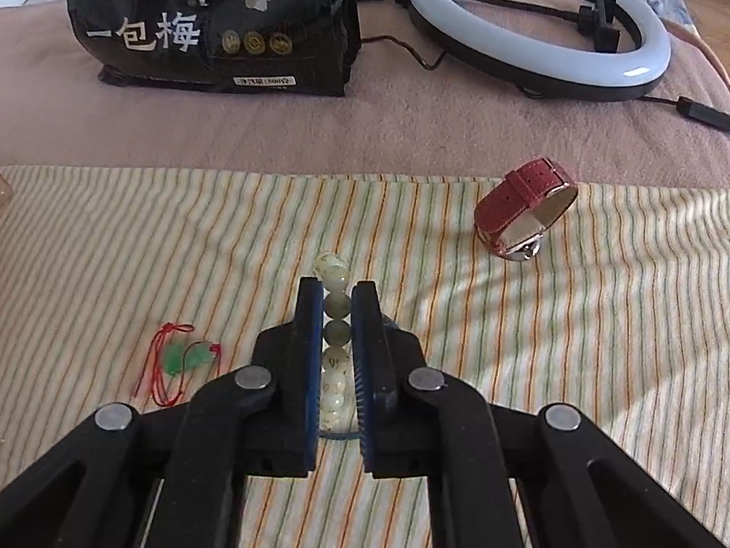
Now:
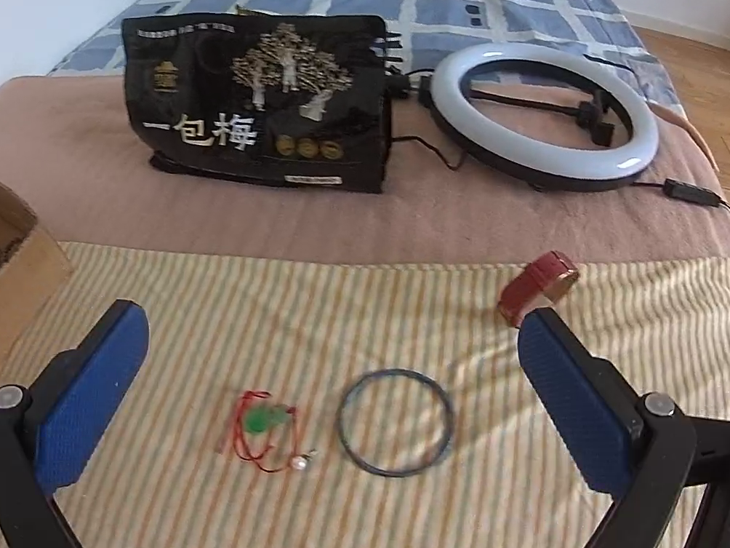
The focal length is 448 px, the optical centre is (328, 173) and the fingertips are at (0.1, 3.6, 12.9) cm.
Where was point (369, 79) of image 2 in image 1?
out of view
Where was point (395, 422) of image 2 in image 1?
[339, 369]
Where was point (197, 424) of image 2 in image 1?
[113, 363]
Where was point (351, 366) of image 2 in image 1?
[289, 296]
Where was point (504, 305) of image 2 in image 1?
[482, 225]
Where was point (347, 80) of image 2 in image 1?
out of view
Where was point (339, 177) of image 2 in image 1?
[292, 77]
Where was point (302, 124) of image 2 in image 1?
[248, 17]
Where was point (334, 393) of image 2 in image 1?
[267, 328]
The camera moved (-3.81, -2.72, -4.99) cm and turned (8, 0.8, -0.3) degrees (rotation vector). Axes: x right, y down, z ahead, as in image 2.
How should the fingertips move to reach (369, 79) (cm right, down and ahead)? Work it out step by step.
In image 1: out of view, so can't triangulate
Depth ≈ 32.2 cm
Right of the camera ≈ 3.0 cm
Down from the camera ≈ -6.9 cm
From the fingertips = (right, down, depth) - fingertips = (3.0, -6.9, 32.2) - (0.1, 3.6, 12.9) = (2.9, -10.5, 19.3) cm
Between the fingers? no
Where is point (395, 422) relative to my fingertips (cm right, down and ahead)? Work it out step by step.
In image 1: (339, 369)
Lens distortion: too large to triangulate
Depth ≈ 23.5 cm
Right of the camera ≈ 4.0 cm
Down from the camera ≈ 14.8 cm
From the fingertips = (right, down, depth) - fingertips = (4.0, 14.8, 23.5) - (0.1, 3.6, 12.9) = (3.9, 11.2, 10.6) cm
Between the fingers? no
